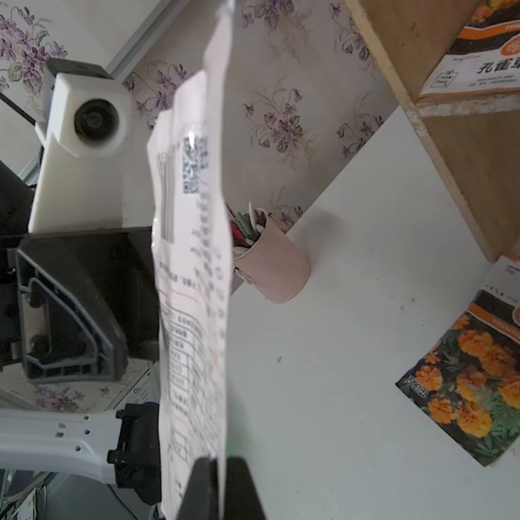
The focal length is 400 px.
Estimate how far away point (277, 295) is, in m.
0.62
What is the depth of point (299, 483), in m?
0.44
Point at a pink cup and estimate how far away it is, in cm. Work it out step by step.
Position in the image: (273, 264)
Edge pixels: (256, 287), (293, 243)
Size in the image = √((293 - 256)² + (287 - 243)²) = 57 px
Real size ≈ 8.4 cm
Depth = focal length × real size / size in the image = 400 × 8.4 / 57 = 58.9 cm
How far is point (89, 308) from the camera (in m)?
0.17
